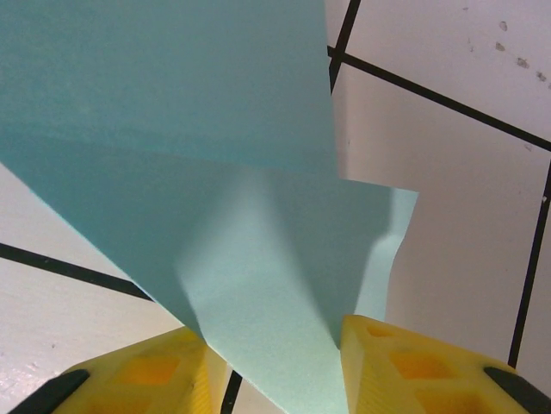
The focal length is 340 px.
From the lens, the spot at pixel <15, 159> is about 10.0 cm away.
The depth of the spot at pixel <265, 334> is 10.5 cm.
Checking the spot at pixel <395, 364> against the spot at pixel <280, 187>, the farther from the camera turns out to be the spot at pixel <280, 187>.
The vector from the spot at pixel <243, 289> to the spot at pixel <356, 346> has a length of 4.1 cm.
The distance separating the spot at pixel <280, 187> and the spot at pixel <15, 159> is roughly 8.1 cm.
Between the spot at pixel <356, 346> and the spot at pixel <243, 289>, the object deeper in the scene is the spot at pixel <243, 289>.
